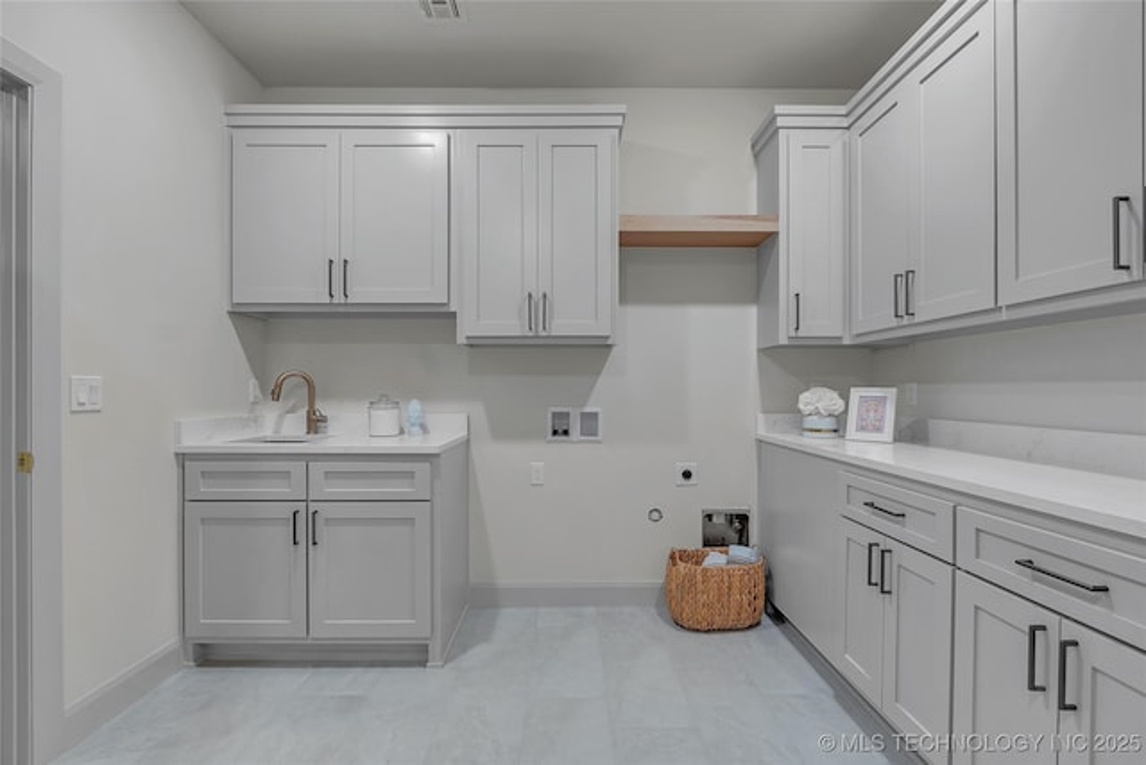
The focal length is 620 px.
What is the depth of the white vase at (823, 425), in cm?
294.9
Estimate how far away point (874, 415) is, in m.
2.734
